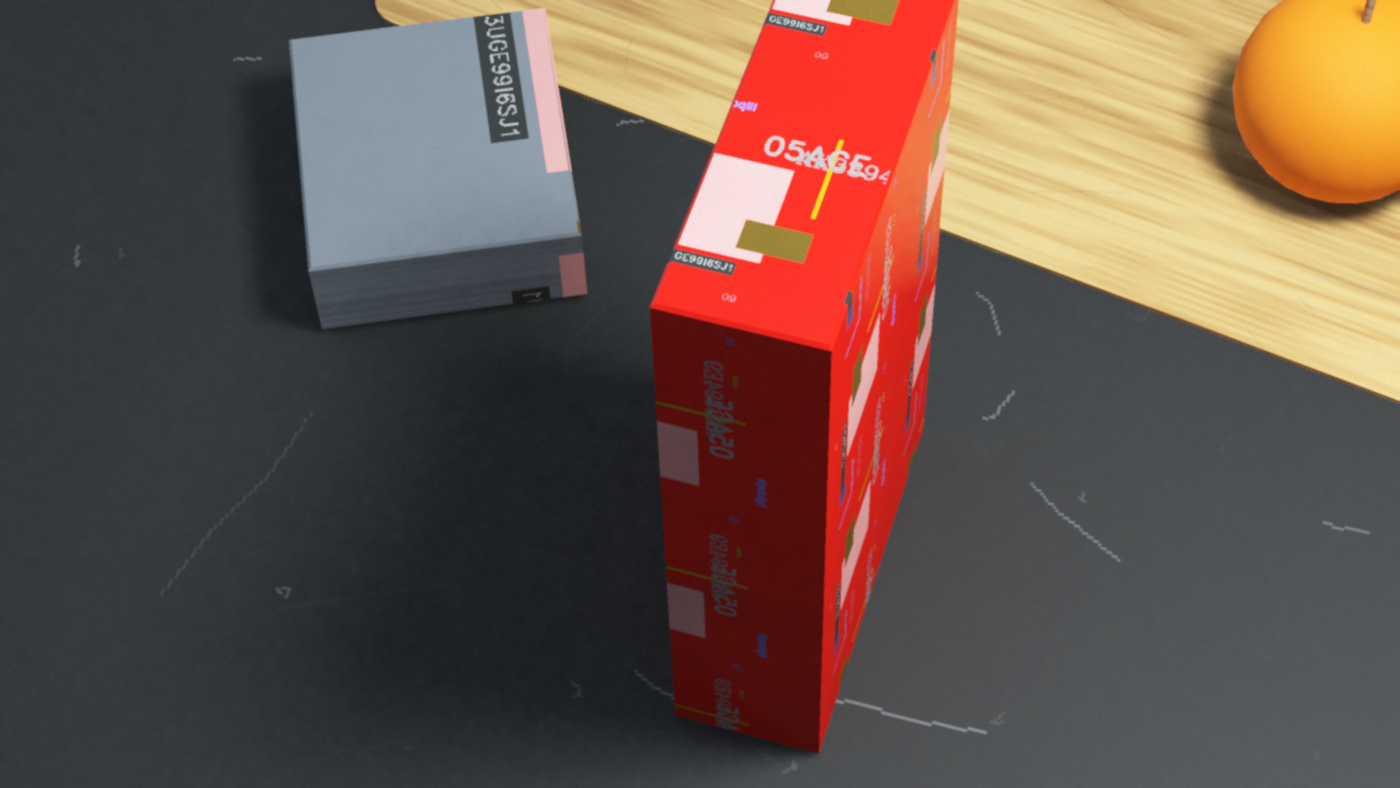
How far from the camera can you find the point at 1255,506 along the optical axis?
2.244 feet

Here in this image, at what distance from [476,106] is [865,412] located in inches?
7.68

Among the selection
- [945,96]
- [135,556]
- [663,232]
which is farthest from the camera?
[663,232]

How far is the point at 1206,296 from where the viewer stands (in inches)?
28.34

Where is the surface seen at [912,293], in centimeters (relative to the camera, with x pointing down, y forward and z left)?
(-2.3, 60.9, -4.8)

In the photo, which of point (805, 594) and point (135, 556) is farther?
point (135, 556)

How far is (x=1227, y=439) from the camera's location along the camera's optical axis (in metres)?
0.696

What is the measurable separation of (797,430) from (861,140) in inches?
2.33

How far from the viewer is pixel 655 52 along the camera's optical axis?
774 millimetres

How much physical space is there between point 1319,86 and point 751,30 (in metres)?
0.168

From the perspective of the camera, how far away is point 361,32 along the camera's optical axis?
0.744 meters

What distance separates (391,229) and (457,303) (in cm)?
2.9

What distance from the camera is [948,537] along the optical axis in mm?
681

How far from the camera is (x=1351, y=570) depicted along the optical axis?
2.207 feet

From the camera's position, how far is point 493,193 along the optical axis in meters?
0.711

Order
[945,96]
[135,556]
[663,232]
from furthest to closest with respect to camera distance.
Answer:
[663,232]
[135,556]
[945,96]

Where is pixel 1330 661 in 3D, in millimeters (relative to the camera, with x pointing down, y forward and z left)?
(65, 658, -154)

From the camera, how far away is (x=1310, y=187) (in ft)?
2.346

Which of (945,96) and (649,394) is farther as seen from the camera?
(649,394)

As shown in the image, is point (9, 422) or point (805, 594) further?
point (9, 422)

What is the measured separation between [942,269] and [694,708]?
0.499ft

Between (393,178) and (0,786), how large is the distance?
187 millimetres

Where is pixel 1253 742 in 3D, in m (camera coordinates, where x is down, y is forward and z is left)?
(0.083, 0.646, -0.133)
